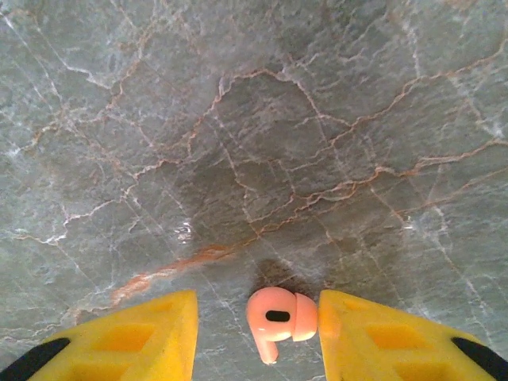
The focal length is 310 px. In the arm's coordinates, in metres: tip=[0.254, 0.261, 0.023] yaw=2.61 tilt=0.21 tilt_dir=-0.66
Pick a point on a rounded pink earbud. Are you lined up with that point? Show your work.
Rounded pink earbud: pixel (281, 313)
Spot straight below the gripper: (258, 304)
Gap right in the picture ~ 0.008 m
Gap up in the picture ~ -0.001 m
Picture right, in the arm's axes = (cos(yaw), sin(yaw)) = (cos(2.61), sin(2.61)) = (-0.862, 0.507)
Picture up, in the arm's axes = (-sin(yaw), cos(yaw)) = (-0.507, -0.862)
Move = gap right * picture right + gap up * picture up = 0.008 * (-0.862, 0.507) + (-0.001) * (-0.507, -0.862) = (-0.006, 0.005) m
New position = tip + move = (0.254, 0.261) + (-0.006, 0.005) = (0.248, 0.266) m
Length of the move = sqrt((-0.006)**2 + 0.005**2) = 0.008 m
Lined up (within 0.02 m)? 0.008 < 0.02, so yes
